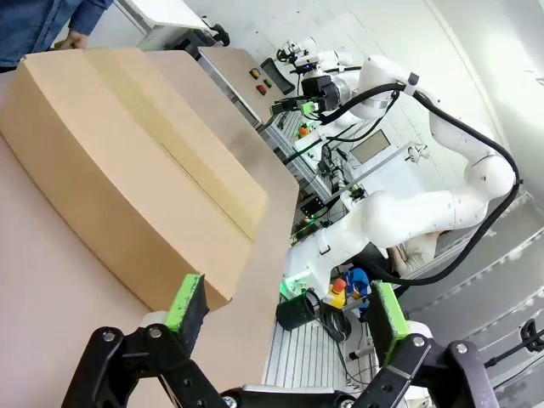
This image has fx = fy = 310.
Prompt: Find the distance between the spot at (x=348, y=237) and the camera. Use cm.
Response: Its depth is about 80.7 cm.

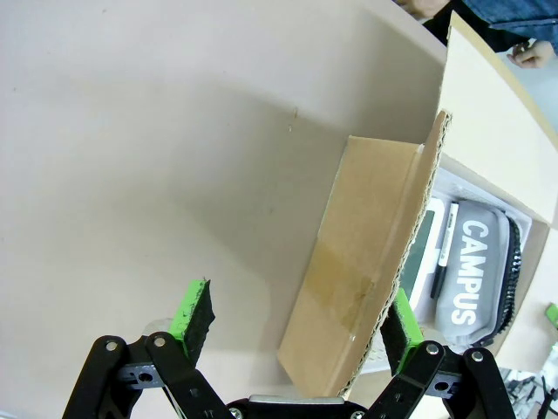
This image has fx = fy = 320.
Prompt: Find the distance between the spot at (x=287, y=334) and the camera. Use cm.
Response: Its depth is about 32.7 cm.

